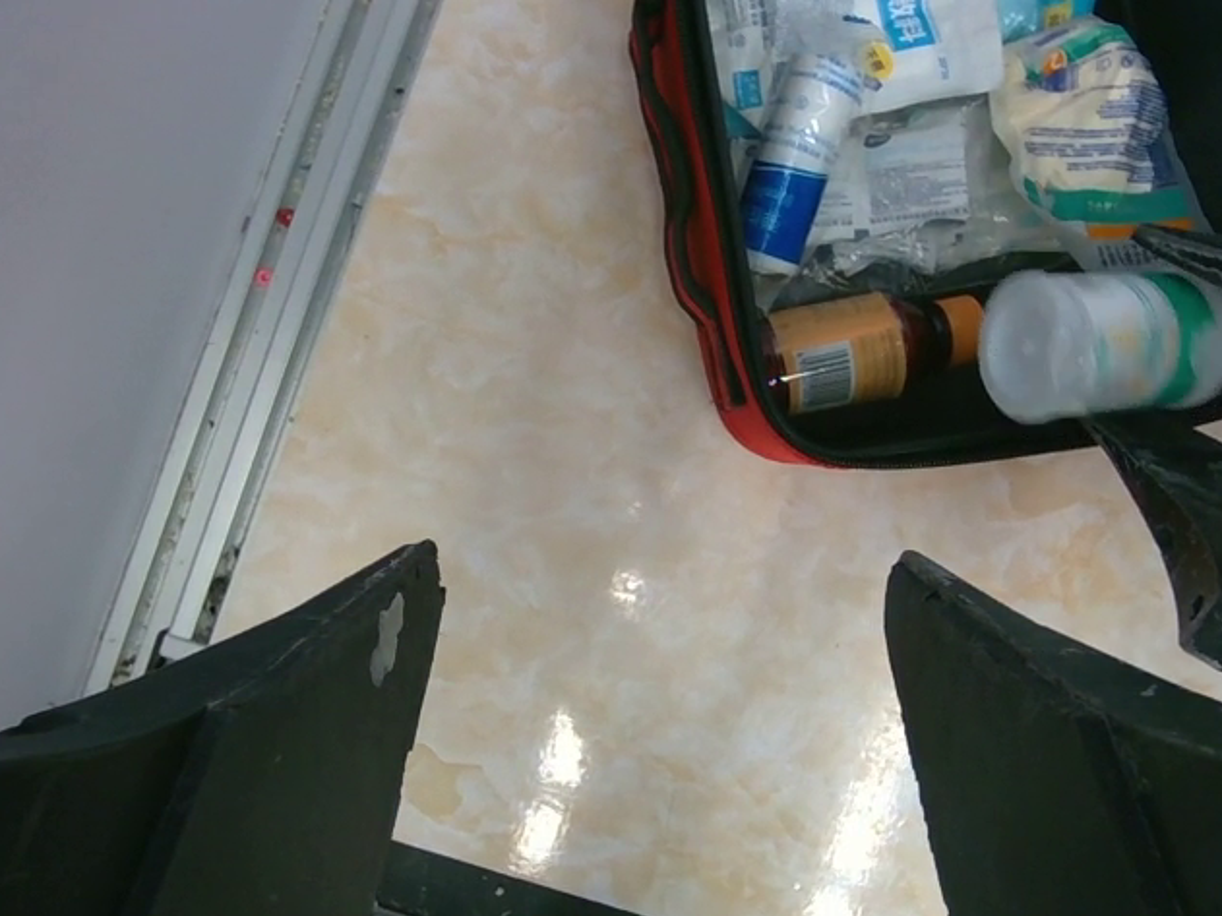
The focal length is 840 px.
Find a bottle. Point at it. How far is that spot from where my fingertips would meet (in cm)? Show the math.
Where the fingertips would meet: pixel (654, 574), depth ≈ 14.9 cm
Bottle: pixel (1104, 343), depth ≈ 25.1 cm
Ahead = object depth - fingertip depth = 25.1 - 14.9 = 10.2 cm
Right of the fingertips ≈ 13.6 cm
Down from the fingertips ≈ -5.6 cm
Distance = √(ahead² + right² + down²) = √(10.2² + 13.6² + (-5.6)²) = 17.9 cm
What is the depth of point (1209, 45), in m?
0.33
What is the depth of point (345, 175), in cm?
36.5
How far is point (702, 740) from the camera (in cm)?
37.5
